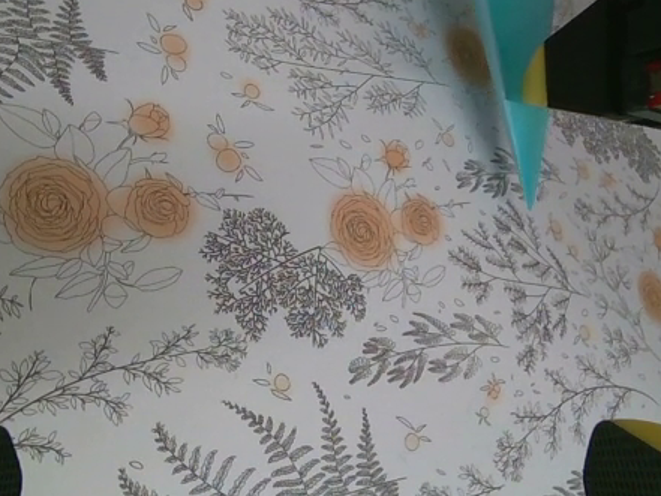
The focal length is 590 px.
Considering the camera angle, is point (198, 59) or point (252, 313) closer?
point (252, 313)

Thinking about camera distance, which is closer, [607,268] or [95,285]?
[95,285]

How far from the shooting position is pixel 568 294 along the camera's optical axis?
381 mm

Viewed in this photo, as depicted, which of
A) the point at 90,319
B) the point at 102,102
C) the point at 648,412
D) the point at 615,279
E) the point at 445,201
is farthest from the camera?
the point at 615,279

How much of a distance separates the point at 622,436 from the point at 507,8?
0.307m

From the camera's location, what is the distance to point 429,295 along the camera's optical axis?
12.28 inches

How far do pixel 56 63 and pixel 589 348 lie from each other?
34.0 centimetres

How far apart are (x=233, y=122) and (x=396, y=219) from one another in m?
0.101

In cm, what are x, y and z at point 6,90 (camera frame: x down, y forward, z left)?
(-6.2, 21.7, 12.7)

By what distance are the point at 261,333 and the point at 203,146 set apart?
0.088 m

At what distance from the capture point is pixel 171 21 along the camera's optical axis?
271mm

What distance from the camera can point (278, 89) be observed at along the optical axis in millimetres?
296

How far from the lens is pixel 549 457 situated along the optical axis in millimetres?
327

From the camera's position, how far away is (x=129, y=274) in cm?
22.5

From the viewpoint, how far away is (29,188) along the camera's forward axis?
0.212 m

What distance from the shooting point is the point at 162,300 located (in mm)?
230

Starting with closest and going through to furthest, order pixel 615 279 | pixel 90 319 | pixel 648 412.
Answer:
pixel 90 319 < pixel 648 412 < pixel 615 279

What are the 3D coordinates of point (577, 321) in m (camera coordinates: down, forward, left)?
(0.046, 0.377, -0.154)

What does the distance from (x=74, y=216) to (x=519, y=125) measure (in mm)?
256

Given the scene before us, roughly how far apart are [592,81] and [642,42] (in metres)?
0.036

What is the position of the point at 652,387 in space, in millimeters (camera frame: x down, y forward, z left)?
(92, 402, -212)

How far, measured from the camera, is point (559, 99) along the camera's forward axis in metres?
0.309

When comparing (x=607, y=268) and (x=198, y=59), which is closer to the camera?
(x=198, y=59)
